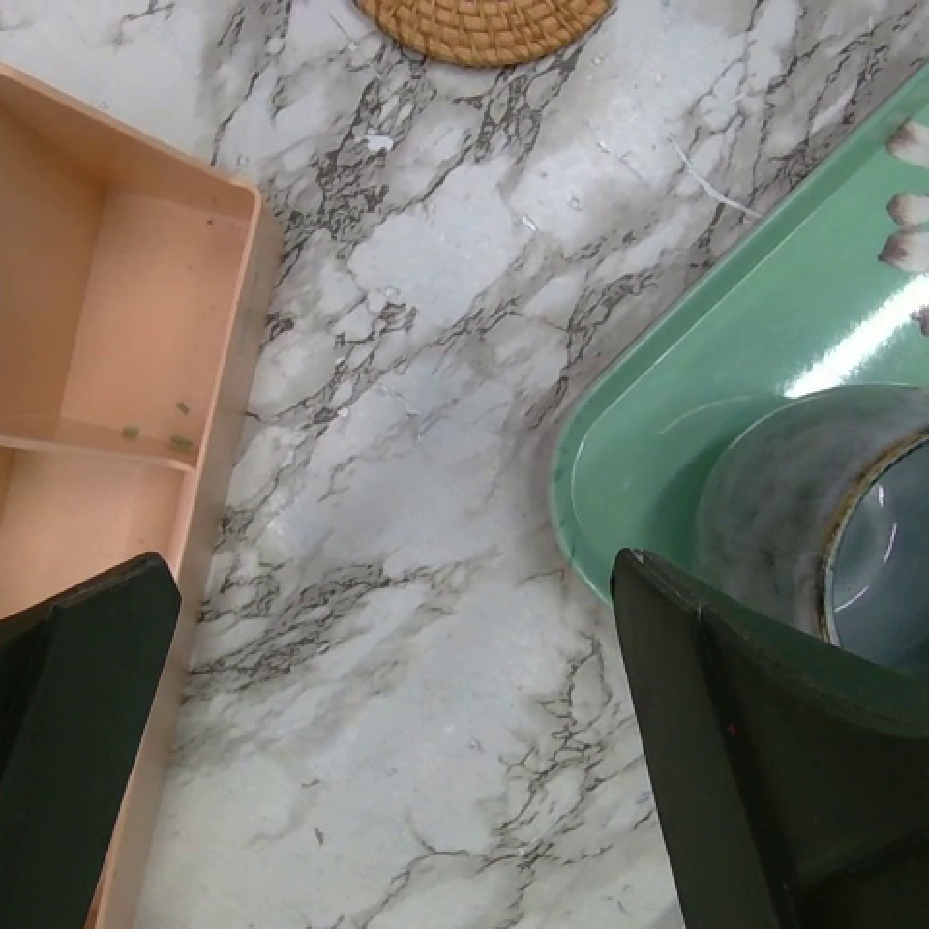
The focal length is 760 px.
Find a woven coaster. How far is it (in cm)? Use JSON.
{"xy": [484, 33], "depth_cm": 24.9}
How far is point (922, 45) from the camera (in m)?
0.257
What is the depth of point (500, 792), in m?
0.269
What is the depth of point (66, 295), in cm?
24.1
